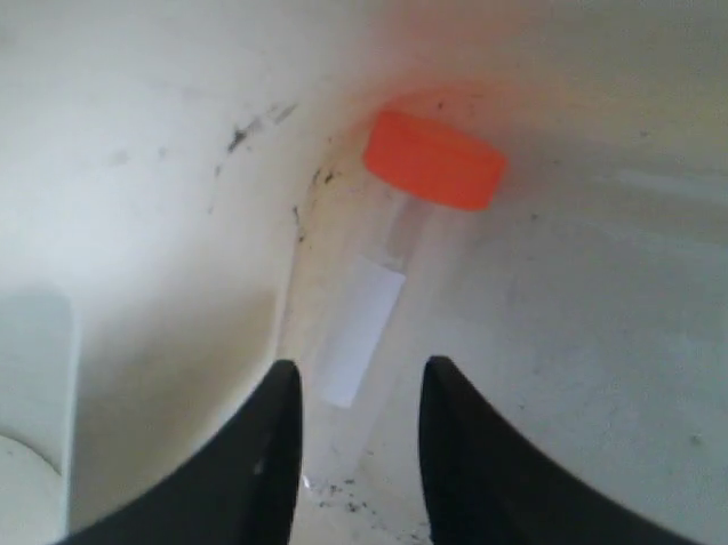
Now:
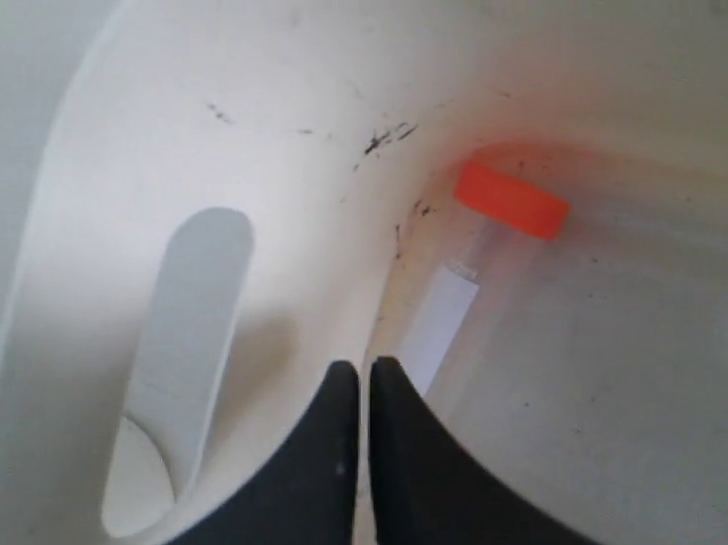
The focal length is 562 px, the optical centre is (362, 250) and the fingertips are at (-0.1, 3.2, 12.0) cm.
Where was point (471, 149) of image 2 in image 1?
[378, 104]
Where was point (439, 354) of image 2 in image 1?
[365, 356]
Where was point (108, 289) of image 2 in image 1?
out of view
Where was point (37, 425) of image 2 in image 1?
out of view
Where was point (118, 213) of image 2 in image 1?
out of view
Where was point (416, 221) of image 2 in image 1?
[318, 191]
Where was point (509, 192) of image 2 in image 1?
[431, 158]
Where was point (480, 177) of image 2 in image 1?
[394, 141]
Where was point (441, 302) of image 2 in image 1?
[362, 294]
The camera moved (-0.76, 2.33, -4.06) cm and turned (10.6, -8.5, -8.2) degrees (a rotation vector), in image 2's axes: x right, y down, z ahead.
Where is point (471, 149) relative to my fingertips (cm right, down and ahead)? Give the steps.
Same point in image 1: (378, 104)
Lens distortion: small
With the camera's turn undone = (378, 104) rotated by (-10.6, 8.5, 8.2) degrees = (474, 219)
Shift in y = 219 - 149 = 70 px
Pixels from centre = 219 - 250 = -31 px
Depth = (focal length * move down - pixels from centre * move ahead) / shift = (562 * 2.33 - (-31) * (-4.06)) / 70 = (1309.46 - 125.86) / 70 = 1183.6 / 70 = 16.9 cm
Right of the camera = (x - centre x) * depth / focal length = (471 - 362) * 16.9 / 562 = 3.3 cm
Down from the camera = (y - centre y) * depth / focal length = (149 - 250) * 16.9 / 562 = -3.0 cm
From the fingertips = (right, down, depth) - fingertips = (3.3, -3.0, 16.9) - (-0.1, 3.2, 12.0) = (3.4, -6.2, 4.9) cm
If I closed now, would that point be between the fingertips? no
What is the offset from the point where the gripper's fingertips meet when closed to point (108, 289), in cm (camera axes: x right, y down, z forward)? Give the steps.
Same point in image 1: out of view, so can't triangulate
Estimated depth ≈ 10.5 cm
Right of the camera = (x - centre x) * depth / focal length = (108 - 362) * 10.5 / 562 = -4.7 cm
Down from the camera = (y - centre y) * depth / focal length = (289 - 250) * 10.5 / 562 = 0.7 cm
From the fingertips = (right, down, depth) - fingertips = (-4.7, 0.7, 10.5) - (-0.1, 3.2, 12.0) = (-4.6, -2.5, -1.5) cm
If I closed now, would that point be between the fingertips? no
